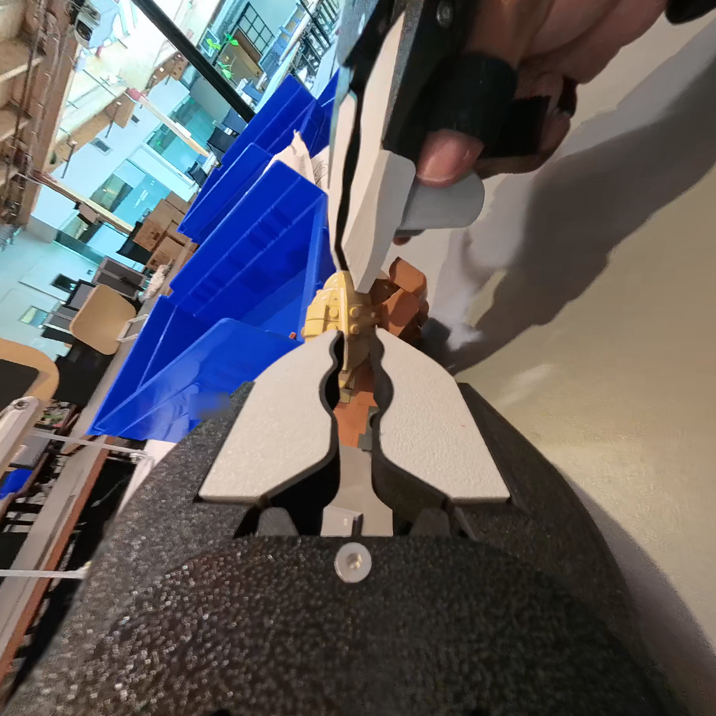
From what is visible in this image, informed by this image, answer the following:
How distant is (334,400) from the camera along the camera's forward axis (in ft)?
0.349

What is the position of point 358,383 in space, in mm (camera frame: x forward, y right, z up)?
(155, 0, -13)

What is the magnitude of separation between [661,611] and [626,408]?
0.065 metres

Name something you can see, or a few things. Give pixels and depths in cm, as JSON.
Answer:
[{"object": "grey table", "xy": [581, 348], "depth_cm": 13.9}, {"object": "blue bin", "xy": [217, 360], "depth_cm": 20.8}]

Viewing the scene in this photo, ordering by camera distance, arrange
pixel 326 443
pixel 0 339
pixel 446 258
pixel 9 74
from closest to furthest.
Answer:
pixel 326 443
pixel 446 258
pixel 0 339
pixel 9 74

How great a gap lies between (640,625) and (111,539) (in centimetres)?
14.7

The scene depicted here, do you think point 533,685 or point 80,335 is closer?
point 533,685

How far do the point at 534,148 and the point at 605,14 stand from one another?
0.045 metres

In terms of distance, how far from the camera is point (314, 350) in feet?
0.360

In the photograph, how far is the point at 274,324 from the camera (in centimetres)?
37.3

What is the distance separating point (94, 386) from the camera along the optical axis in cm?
195.4

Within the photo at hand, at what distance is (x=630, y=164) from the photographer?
0.536ft

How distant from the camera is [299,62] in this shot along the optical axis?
428.0 centimetres

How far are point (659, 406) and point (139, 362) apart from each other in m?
0.476

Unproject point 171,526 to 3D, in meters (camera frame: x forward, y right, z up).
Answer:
(0.058, -0.036, -0.032)

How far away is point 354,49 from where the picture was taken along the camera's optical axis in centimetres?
12.9

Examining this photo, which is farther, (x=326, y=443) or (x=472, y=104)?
(x=472, y=104)

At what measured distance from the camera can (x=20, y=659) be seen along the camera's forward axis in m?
1.133
